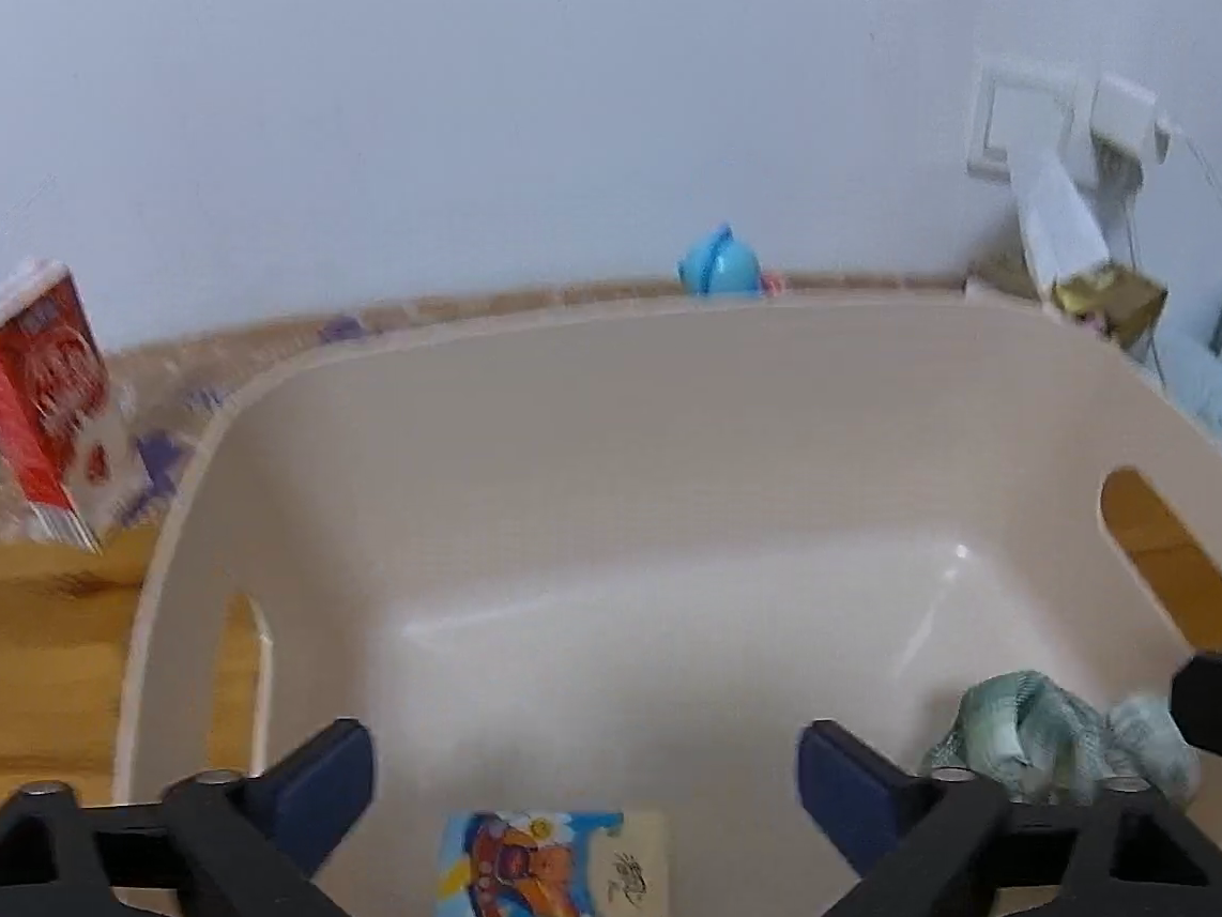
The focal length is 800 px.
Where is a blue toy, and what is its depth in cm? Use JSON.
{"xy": [724, 264], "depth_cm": 41.6}
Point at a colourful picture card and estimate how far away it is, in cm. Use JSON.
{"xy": [553, 874], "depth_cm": 20.4}
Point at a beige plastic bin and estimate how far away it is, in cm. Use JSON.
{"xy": [698, 441], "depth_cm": 27.7}
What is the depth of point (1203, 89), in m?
0.436
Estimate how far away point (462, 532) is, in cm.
28.3
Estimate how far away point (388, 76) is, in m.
0.408
